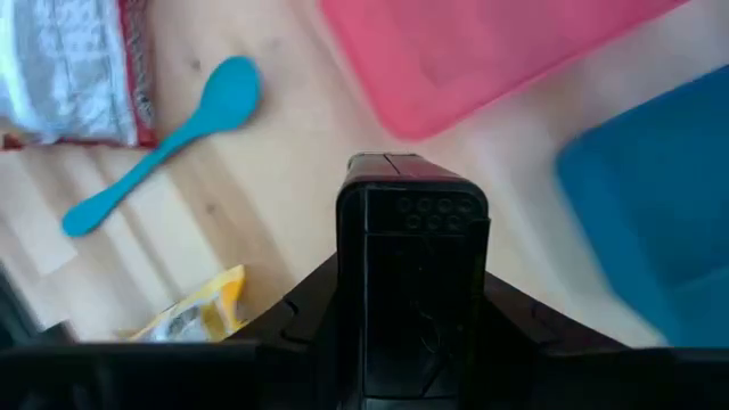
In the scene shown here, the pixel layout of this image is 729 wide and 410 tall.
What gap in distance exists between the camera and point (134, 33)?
22.4 cm

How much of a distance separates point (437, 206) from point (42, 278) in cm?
31.3

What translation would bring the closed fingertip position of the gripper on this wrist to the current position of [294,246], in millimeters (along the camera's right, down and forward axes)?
(-57, 7, 134)

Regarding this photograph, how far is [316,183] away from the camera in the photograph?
0.784 feet

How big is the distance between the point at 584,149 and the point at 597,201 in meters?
0.032

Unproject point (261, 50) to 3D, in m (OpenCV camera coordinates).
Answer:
(-0.066, -0.100, 0.235)

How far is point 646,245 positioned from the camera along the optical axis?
224 mm

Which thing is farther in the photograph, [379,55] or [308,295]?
[379,55]

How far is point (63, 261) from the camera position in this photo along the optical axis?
25.9 centimetres

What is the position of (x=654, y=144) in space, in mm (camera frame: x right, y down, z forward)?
(173, -38, 219)

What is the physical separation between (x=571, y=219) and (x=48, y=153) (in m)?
0.349

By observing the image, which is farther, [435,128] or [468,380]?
[435,128]

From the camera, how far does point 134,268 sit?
255mm

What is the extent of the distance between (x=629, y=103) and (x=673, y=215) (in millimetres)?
73

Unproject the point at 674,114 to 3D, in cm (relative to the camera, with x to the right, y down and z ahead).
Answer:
(18.3, -5.5, 21.7)

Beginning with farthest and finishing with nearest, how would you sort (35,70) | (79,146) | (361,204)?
1. (79,146)
2. (35,70)
3. (361,204)

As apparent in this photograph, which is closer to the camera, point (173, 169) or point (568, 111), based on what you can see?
point (568, 111)

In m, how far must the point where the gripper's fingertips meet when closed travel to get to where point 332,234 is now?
0.135

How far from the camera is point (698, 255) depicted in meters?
0.221

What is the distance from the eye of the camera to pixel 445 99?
0.227 meters

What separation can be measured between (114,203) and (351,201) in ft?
0.801

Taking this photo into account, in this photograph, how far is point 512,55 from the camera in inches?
8.73

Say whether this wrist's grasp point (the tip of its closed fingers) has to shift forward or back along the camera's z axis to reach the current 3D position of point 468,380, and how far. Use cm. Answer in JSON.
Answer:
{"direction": "back", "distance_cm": 3.0}

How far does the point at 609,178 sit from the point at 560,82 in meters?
0.065

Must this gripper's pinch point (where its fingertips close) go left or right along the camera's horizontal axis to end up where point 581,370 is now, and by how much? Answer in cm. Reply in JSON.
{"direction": "right", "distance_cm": 1.8}

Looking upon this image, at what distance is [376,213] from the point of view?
2.86 inches

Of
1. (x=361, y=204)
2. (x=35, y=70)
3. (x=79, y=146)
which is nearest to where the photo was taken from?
(x=361, y=204)
